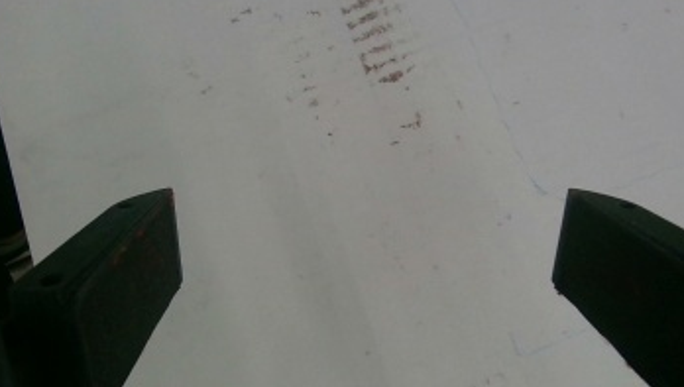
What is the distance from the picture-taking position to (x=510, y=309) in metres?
0.266

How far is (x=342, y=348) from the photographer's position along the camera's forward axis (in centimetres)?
25.0

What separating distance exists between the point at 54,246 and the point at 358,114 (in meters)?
0.197

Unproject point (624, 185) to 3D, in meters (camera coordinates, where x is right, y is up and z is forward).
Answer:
(0.186, 0.005, 0.287)

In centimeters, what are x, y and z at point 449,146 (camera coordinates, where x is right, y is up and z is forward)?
(6.9, 3.1, 27.7)

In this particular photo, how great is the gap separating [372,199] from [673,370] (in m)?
0.199

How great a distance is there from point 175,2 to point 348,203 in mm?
172

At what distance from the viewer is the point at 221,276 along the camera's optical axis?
0.814ft

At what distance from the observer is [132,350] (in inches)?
2.93

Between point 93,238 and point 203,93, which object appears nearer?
point 93,238

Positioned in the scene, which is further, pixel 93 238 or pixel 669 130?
pixel 669 130

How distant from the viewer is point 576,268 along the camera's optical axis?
93 mm

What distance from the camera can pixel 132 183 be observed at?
250 mm

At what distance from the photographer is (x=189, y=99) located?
262mm

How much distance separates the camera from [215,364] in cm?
24.0

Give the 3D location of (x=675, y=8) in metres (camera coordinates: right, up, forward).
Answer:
(0.241, 0.134, 0.314)

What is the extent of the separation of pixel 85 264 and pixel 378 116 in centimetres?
22.8

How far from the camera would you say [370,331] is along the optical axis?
0.832ft

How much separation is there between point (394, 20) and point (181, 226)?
0.629 feet

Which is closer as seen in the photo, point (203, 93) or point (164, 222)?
point (164, 222)

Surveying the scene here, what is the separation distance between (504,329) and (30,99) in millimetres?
320
